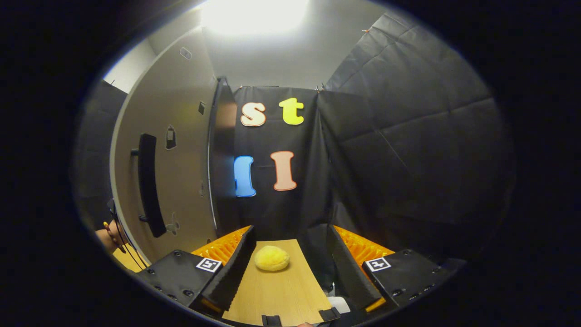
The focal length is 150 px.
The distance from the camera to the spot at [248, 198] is ninety-one centimetres.
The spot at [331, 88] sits eighty-two centimetres from the camera.
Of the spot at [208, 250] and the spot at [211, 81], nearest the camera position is the spot at [208, 250].
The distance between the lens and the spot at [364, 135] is fifty-eight centimetres.
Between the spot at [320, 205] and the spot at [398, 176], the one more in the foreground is the spot at [398, 176].
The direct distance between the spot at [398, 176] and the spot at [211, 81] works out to seventy-eight centimetres.
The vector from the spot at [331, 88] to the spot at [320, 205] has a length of ninety-three centimetres.
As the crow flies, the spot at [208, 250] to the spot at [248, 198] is eighty-seven centimetres.
